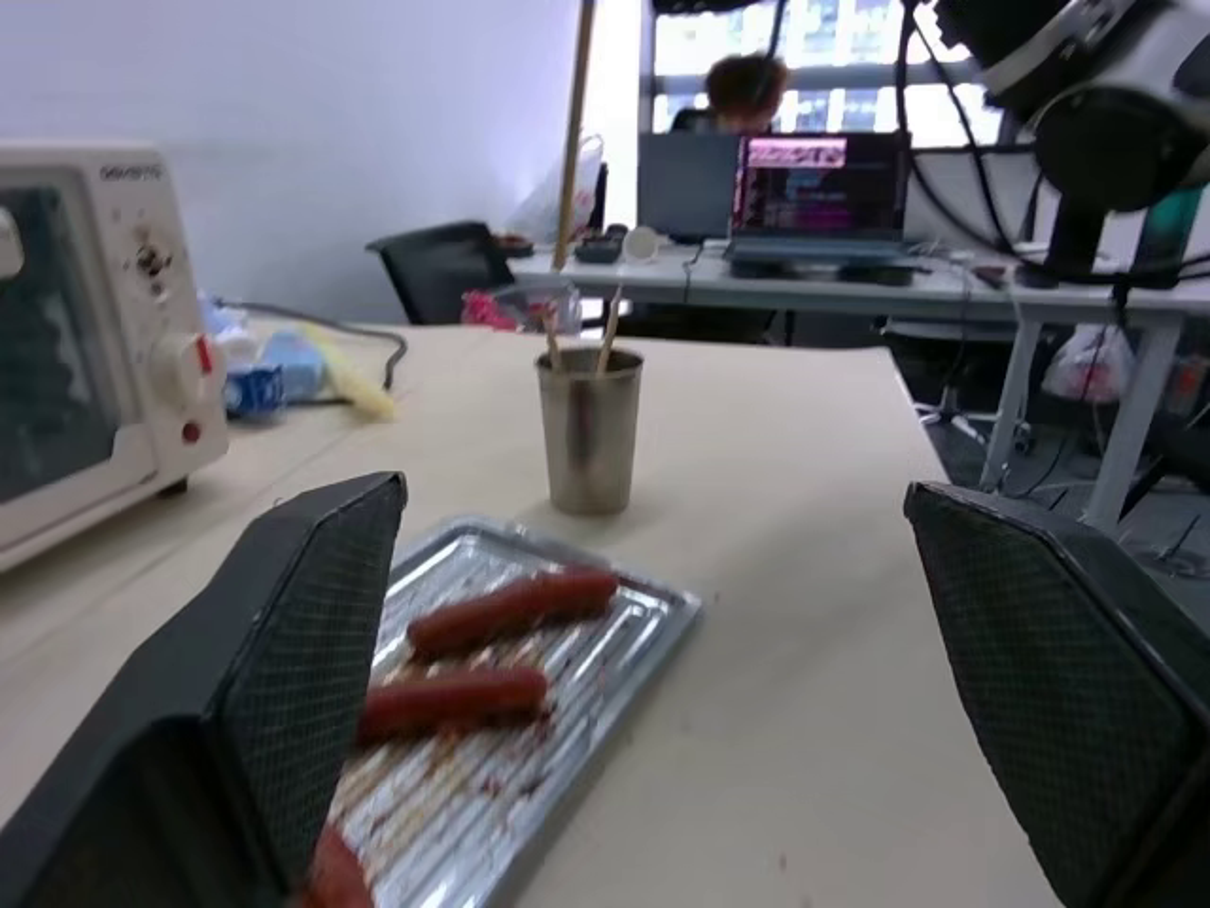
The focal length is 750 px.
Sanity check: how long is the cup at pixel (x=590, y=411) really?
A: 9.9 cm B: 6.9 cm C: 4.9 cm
A
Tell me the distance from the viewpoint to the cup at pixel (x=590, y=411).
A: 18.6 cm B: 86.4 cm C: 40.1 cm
C
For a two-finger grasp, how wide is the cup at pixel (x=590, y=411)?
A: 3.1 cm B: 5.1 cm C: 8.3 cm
B
